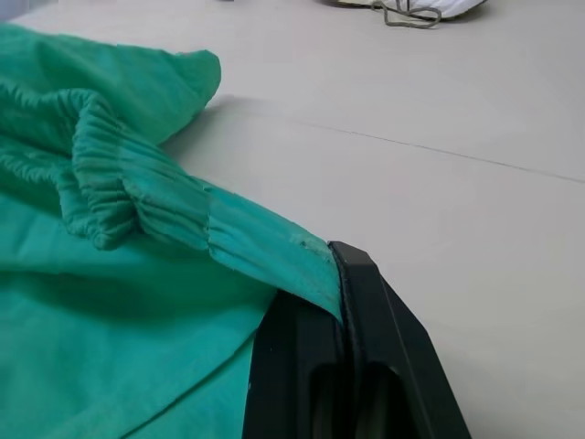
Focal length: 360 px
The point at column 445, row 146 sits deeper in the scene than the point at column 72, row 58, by sixty-two millimetres.
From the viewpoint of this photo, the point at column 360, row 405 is sixty millimetres away.
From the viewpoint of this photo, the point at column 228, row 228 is seventy-seven millimetres away.
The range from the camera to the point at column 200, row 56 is two hundred fifty-six millimetres.
